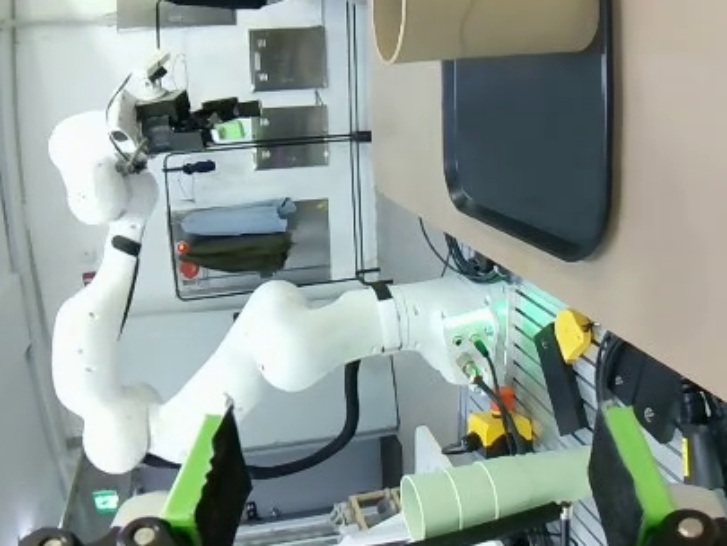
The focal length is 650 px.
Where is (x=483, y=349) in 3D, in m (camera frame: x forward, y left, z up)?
(1.006, -0.187, -0.120)

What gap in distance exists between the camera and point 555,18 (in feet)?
1.423

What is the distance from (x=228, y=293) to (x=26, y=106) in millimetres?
1939

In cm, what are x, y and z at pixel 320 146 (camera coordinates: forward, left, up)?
(423.4, 28.8, 82.9)

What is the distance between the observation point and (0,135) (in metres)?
3.830

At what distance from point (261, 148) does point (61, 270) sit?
1663 mm

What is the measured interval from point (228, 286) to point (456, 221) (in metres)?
3.697

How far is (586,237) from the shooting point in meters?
0.501

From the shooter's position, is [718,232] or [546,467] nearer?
[718,232]

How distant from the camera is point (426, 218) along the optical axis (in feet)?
2.940

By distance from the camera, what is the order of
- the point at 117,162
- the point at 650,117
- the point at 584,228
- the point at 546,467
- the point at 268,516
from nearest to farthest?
the point at 650,117
the point at 584,228
the point at 546,467
the point at 117,162
the point at 268,516

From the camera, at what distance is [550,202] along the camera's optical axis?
0.556 metres

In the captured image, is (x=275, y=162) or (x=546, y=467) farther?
(x=275, y=162)

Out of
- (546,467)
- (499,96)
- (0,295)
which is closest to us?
(499,96)

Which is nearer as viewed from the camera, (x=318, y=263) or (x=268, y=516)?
(x=318, y=263)

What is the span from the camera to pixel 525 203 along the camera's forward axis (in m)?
0.602

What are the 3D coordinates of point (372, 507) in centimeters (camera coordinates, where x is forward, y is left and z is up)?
(366.3, -4.1, -137.2)

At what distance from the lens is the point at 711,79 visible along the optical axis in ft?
1.117

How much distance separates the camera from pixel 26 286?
417.0cm

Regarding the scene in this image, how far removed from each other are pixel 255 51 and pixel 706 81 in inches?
159.51

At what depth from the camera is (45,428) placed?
4.305 meters

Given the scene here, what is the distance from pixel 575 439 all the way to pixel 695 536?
79.4 cm

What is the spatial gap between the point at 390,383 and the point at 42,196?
2.846 meters
